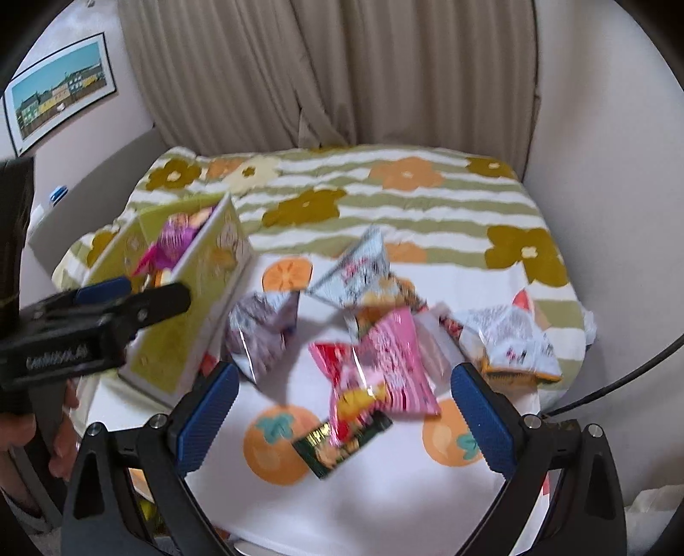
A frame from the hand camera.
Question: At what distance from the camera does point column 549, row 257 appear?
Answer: Depth: 19.8 inches.

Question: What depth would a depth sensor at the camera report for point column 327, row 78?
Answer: Somewhere near 34.4 inches.

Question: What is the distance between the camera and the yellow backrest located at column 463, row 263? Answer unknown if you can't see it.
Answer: unknown

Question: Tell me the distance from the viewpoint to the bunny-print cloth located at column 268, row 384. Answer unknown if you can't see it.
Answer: unknown

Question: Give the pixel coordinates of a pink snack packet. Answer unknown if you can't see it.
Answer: column 385, row 367

